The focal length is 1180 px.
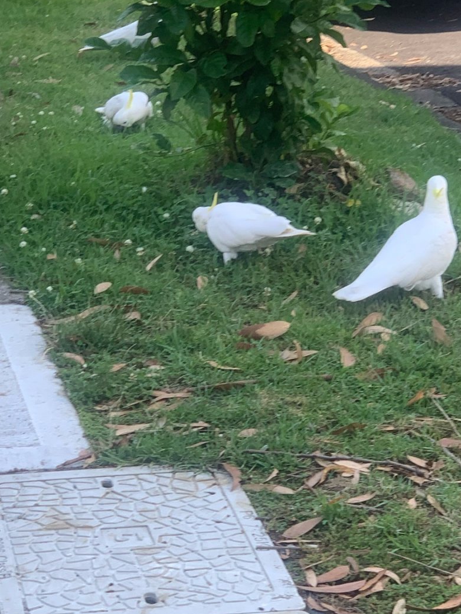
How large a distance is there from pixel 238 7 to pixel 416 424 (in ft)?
6.46

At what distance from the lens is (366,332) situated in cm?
427

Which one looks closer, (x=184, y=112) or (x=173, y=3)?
(x=173, y=3)

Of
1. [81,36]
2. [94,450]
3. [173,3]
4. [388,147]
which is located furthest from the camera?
[81,36]

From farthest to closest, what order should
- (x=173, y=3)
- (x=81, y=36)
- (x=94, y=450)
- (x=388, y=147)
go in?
(x=81, y=36), (x=388, y=147), (x=173, y=3), (x=94, y=450)

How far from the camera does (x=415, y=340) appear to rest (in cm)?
426

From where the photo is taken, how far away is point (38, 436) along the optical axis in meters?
3.59

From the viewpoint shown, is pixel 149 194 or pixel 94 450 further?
pixel 149 194

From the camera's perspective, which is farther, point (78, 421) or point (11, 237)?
point (11, 237)

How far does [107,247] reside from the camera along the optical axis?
4.94 meters

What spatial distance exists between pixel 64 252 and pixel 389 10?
6349 mm

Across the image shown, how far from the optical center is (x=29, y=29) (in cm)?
887

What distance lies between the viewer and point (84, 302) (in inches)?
177

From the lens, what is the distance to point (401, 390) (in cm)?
391

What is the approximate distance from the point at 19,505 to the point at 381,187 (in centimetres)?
269

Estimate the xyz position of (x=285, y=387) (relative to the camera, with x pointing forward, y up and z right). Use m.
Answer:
(3.91, -0.27, 0.18)

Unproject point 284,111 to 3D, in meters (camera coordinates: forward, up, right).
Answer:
(5.03, 0.84, 0.23)

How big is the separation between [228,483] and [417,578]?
0.65 meters

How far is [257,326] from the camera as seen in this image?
167 inches

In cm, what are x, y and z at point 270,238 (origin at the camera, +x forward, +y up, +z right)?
(455, 27, 16)

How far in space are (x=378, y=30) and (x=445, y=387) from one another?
629 centimetres

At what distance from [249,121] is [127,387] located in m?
1.62

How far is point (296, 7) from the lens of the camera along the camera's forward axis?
15.8 ft
